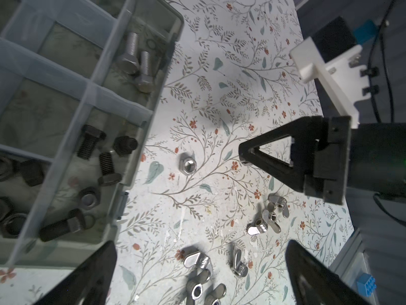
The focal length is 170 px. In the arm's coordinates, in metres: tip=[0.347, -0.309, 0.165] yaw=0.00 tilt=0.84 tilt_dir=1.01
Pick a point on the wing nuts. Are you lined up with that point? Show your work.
Wing nuts: at (264, 224)
Spot straight below the gripper: (139, 218)
Error right in the picture: about 0.218 m
Error up in the picture: about -0.023 m
Picture right, in the arm's axes = (cos(yaw), sin(yaw)) = (cos(0.00), sin(0.00)) = (1.000, 0.000)
Picture up, in the arm's axes = (-sin(yaw), cos(yaw)) = (0.000, 1.000)
Move = error right * picture right + error up * picture up = 0.218 * (1.000, 0.000) + (-0.023) * (0.000, 1.000) = (0.218, -0.023) m
Target = tip + move = (0.347, -0.309) + (0.218, -0.023) = (0.565, -0.332) m
Distance to move = sqrt(0.218^2 + (-0.023)^2) = 0.219 m
Lined up (within 0.02 m)? 0.219 >= 0.02, so no
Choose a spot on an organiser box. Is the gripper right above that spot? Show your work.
Organiser box: at (148, 124)
Spot straight below the gripper: (139, 218)
Error right in the picture: about -0.008 m (as if seen from straight overhead; perspective puts the point's pixel right of the landing spot)
Error up in the picture: about 0.102 m
Picture right, in the arm's axes = (cos(yaw), sin(yaw)) = (cos(0.00), sin(0.00)) = (1.000, 0.000)
Picture up, in the arm's axes = (-sin(yaw), cos(yaw)) = (0.000, 1.000)
Move = error right * picture right + error up * picture up = -0.008 * (1.000, 0.000) + 0.102 * (0.000, 1.000) = (-0.008, 0.102) m
Target = tip + move = (0.347, -0.309) + (-0.008, 0.102) = (0.339, -0.207) m
Distance to move = sqrt((-0.008)^2 + 0.102^2) = 0.102 m
Lined up (within 0.02 m)? 0.102 >= 0.02, so no
